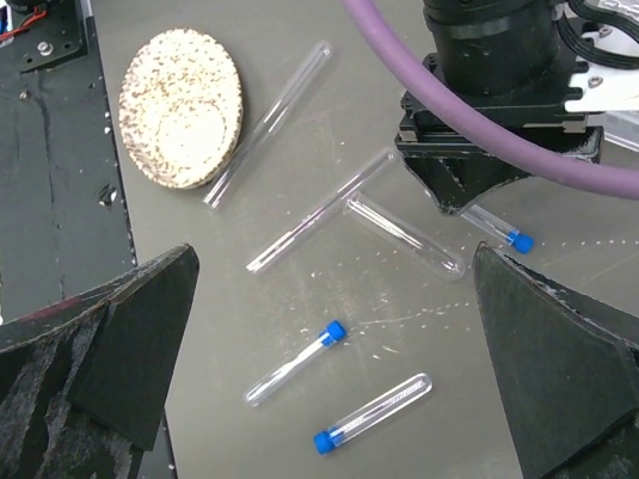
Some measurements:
Prompt: A guess about which side of the round speckled disc the blue-capped vial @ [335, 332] is on turned out incorrect. Which side was guessed, left or right?
Response: Left.

Prompt: If the round speckled disc were knocked straight sideways toward the farther of the photo's left and right edges, which edge would it head for, left or right?
Response: Right.

Prompt: In OpenGL-style texture coordinates with v = 0 at the bottom of the image, which has the smaller v, the round speckled disc or the blue-capped vial?
Response: The blue-capped vial.

Prompt: If you read the image row by row starting at the bottom edge, which of the round speckled disc or the blue-capped vial comes up first?
Response: The blue-capped vial.

